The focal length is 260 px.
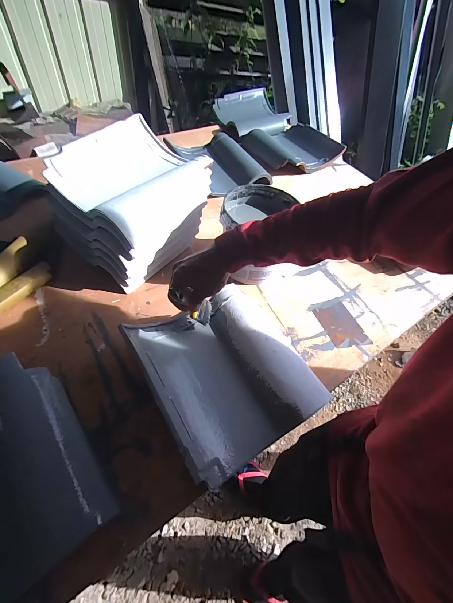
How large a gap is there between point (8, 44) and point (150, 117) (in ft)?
2.448

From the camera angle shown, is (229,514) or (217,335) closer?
(217,335)

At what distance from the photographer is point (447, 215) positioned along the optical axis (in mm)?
248

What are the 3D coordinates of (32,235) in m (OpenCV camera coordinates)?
(-0.523, -0.179, 0.688)

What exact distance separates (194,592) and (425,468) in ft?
3.636

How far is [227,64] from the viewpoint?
6.706 feet

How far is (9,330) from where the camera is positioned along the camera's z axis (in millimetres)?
539

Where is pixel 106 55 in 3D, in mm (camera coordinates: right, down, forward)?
(-681, -1399, 1450)

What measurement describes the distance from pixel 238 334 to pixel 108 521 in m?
0.363

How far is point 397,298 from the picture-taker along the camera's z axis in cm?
74.4

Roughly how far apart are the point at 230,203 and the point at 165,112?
157.7 cm

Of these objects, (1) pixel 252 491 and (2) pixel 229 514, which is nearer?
(1) pixel 252 491

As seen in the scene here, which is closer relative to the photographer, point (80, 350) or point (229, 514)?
point (80, 350)

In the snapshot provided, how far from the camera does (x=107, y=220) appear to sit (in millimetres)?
521

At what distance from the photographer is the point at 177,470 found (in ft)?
1.439

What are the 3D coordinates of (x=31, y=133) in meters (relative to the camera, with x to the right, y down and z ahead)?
(-1.023, -0.883, 1.341)

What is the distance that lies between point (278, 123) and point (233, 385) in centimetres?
131.8

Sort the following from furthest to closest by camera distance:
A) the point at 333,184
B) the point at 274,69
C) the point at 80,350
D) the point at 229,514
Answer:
the point at 274,69 > the point at 333,184 > the point at 229,514 > the point at 80,350

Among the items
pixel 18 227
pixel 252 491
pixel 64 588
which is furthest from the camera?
pixel 252 491

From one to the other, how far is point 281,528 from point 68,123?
7.229 feet

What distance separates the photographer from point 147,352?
0.488 meters

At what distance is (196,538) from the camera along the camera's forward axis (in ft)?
3.179

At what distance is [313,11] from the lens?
128.6 centimetres
